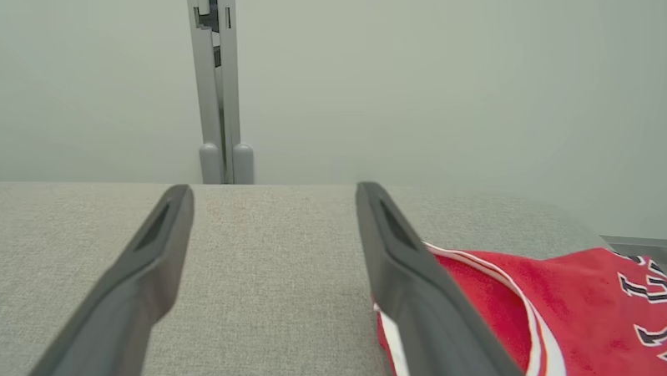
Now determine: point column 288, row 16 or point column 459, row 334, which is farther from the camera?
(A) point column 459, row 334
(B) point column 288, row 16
B
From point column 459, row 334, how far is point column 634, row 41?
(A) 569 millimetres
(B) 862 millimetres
B
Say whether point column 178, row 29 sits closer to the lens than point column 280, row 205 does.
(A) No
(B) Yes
A
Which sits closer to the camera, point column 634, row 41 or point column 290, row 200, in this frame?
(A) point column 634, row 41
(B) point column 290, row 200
B
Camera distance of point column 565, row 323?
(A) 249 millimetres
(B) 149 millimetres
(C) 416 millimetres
A
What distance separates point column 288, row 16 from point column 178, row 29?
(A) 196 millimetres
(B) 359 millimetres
A
